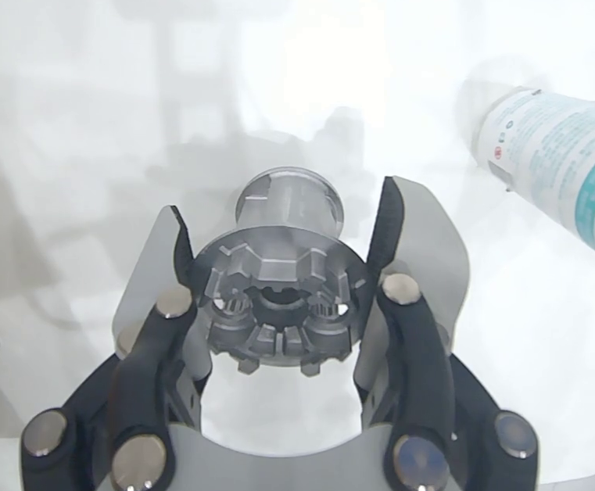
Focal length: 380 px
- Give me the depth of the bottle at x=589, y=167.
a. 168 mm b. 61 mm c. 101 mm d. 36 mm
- c. 101 mm
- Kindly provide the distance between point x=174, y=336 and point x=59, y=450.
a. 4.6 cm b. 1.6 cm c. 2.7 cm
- c. 2.7 cm
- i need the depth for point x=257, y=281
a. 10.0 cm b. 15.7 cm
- a. 10.0 cm
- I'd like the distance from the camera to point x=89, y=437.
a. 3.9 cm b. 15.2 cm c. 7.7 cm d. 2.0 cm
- c. 7.7 cm
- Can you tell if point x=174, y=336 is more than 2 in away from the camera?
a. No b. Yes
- b. Yes
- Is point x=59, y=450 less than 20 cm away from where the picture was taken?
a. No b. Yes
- b. Yes
